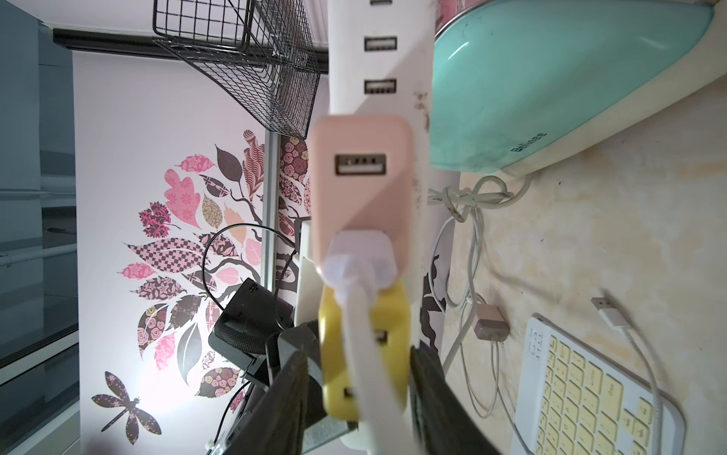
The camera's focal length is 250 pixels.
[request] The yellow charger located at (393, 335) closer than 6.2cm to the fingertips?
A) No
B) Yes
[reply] B
